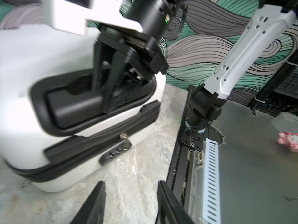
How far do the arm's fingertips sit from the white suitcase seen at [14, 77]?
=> 202 mm.
